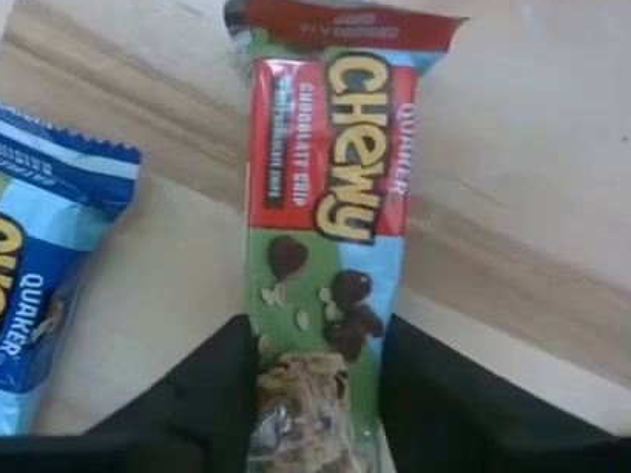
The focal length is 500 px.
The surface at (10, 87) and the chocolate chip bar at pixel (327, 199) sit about 6.9 centimetres from each other.
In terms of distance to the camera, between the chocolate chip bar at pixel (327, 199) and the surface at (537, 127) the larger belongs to the surface at (537, 127).
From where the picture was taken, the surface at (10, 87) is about 9.7 centimetres away.
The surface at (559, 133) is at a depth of 11.3 centimetres.
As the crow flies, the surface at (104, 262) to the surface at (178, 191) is 2.2 centimetres.
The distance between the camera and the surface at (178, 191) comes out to 10.4 centimetres.
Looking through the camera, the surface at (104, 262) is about 10.4 centimetres away.
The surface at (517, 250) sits 11.5 centimetres from the camera.
